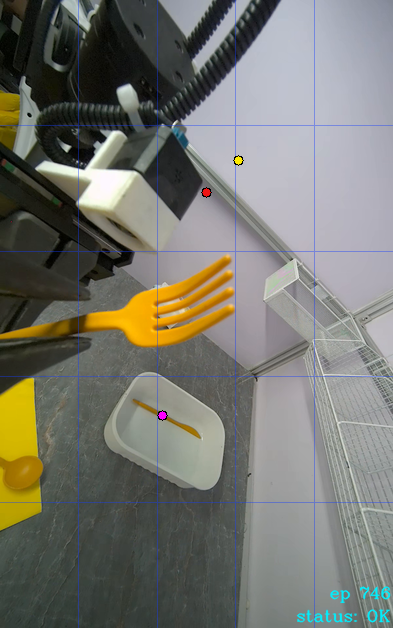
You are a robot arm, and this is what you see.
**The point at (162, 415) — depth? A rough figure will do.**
about 51 centimetres

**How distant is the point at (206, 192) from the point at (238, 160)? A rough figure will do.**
about 11 centimetres

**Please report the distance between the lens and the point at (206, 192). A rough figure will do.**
about 61 centimetres

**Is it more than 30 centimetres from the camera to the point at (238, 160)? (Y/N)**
Y

